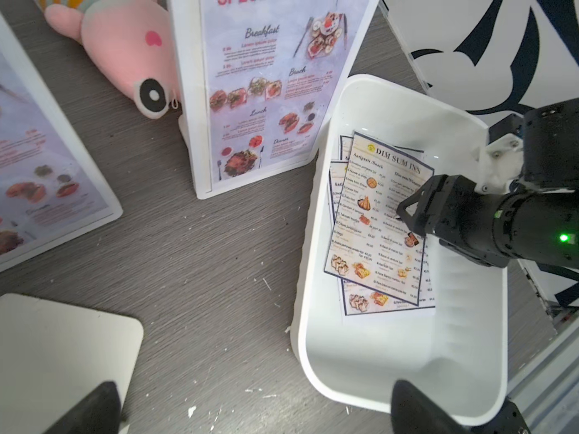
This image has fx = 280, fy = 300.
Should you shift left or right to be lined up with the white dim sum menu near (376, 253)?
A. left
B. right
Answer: B
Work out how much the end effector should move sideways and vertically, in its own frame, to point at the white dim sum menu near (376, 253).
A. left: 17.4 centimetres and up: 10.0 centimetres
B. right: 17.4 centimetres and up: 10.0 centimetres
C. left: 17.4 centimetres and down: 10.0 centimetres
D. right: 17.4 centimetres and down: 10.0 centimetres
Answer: D
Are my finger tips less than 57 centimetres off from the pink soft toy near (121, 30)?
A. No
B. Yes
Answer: B
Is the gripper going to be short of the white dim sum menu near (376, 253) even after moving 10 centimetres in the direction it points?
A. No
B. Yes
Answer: B
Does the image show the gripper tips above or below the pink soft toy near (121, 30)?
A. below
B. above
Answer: A
